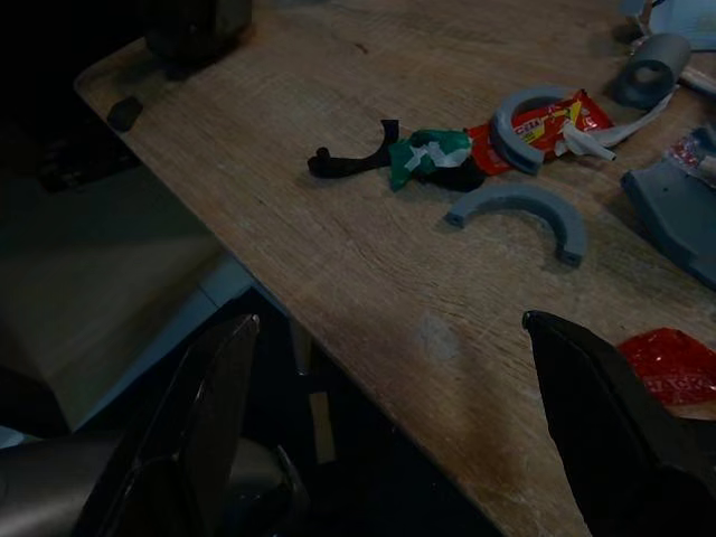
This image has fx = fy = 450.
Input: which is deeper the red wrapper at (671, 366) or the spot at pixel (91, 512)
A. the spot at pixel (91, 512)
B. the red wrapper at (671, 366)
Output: B
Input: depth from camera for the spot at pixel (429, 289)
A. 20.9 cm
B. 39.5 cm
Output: A
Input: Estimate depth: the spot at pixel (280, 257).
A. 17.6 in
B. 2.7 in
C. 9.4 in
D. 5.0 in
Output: C
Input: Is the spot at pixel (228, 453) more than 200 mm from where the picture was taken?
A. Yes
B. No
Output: B
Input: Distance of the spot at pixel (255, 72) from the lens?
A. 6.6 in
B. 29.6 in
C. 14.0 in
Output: C
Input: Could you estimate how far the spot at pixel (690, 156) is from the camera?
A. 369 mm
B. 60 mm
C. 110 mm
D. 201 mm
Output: D
